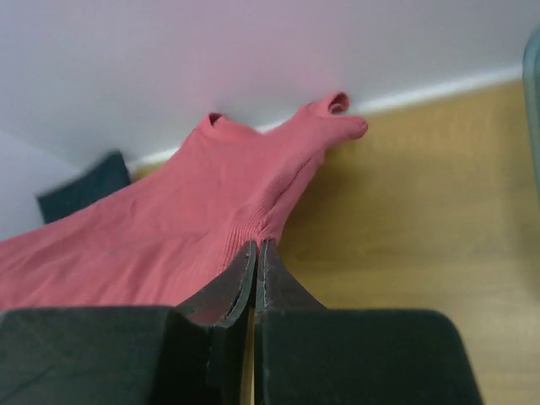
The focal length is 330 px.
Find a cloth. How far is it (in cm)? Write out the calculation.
Location: (107, 176)
Endpoints: (40, 209), (125, 165)
Apparent size = √((125 − 40)² + (209 − 165)²) = 96 px
Physical size ≈ 22.0 cm
Depth = focal length × physical size ÷ apparent size = 330 × 22.0 ÷ 96 = 75.6 cm
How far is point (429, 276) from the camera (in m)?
0.449
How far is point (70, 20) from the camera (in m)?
0.433
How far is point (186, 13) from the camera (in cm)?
41.4
